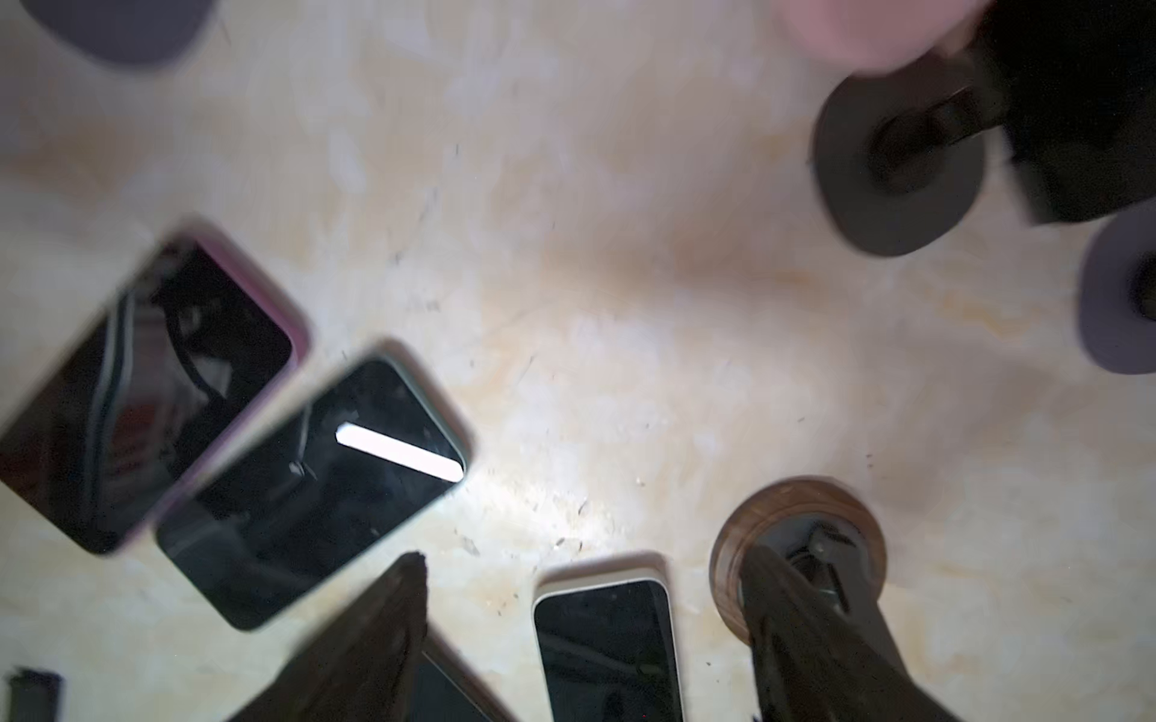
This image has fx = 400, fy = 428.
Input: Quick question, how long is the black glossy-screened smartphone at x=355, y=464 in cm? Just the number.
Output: 15.0
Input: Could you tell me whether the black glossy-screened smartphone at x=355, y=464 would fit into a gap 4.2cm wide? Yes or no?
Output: No
